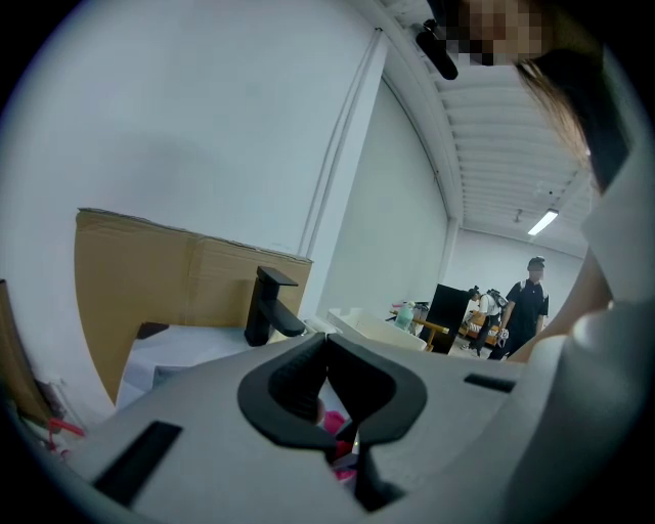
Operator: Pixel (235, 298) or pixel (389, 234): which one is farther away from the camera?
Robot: Pixel (389, 234).
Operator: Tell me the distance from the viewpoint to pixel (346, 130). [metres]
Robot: 0.470 metres.
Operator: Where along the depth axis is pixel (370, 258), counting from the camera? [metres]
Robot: 1.112 metres.
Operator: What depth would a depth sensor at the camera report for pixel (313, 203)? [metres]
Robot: 0.471 metres.
